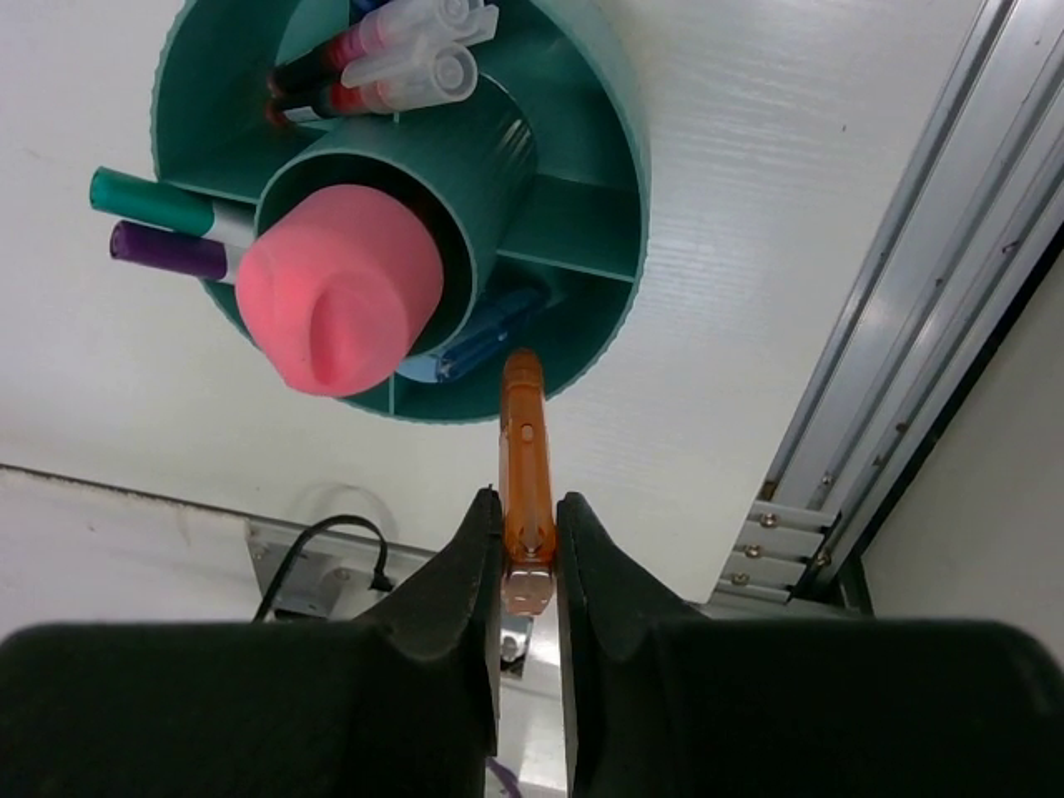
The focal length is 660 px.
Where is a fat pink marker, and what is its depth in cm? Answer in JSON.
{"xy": [343, 310], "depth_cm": 14.0}
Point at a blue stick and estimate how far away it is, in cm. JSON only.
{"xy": [491, 330], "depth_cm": 22.7}
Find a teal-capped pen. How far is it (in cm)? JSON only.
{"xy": [148, 197], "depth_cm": 18.6}
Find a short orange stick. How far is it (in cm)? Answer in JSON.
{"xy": [524, 441], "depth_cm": 14.2}
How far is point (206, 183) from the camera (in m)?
0.196
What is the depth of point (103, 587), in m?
0.524
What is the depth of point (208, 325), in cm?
34.6
